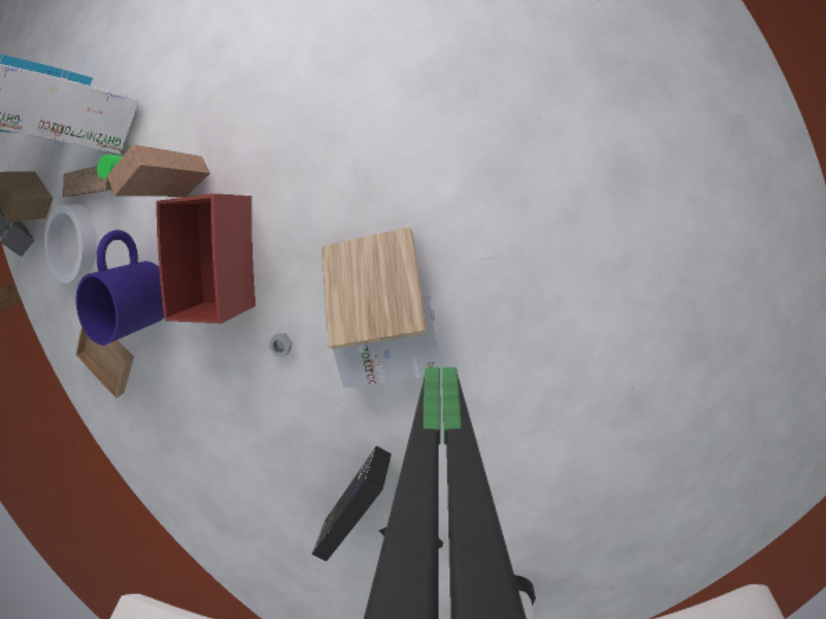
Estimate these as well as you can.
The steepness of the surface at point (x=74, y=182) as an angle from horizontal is 0°.
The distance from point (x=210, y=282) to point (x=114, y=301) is 3.9 inches.
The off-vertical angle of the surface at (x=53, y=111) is 33°.
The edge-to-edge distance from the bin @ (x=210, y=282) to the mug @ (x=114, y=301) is 1.7 inches.
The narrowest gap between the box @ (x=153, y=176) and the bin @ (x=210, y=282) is 0.5 inches.
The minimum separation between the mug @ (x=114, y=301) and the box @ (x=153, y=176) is 2.5 inches.
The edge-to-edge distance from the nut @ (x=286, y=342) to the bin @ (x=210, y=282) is 1.3 inches.
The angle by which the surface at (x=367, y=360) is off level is 0°.
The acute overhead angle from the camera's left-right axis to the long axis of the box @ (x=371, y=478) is 59°.
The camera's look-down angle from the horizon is 76°.
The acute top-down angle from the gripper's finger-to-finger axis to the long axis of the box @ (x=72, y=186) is 5°.
